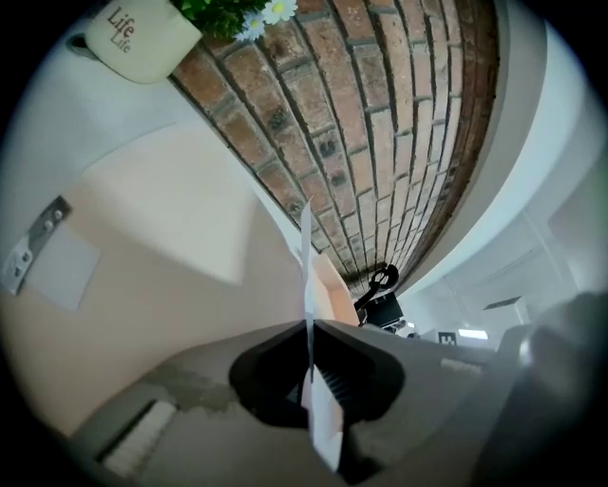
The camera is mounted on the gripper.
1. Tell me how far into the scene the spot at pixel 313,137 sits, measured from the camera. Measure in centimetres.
21.4 centimetres.
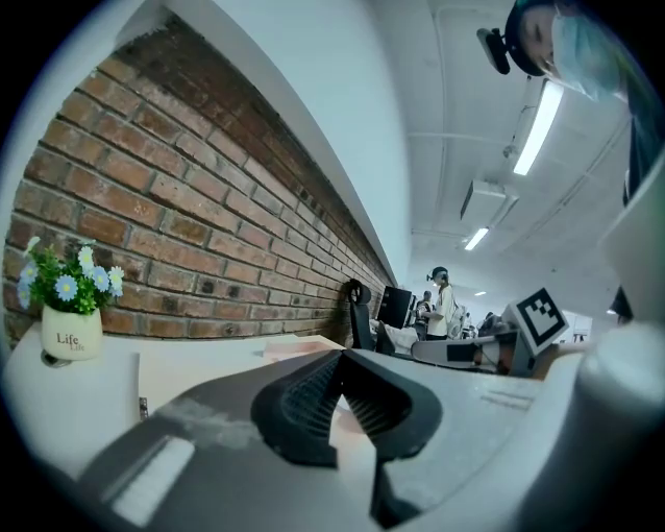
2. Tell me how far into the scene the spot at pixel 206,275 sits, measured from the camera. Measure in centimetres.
33.5 centimetres.
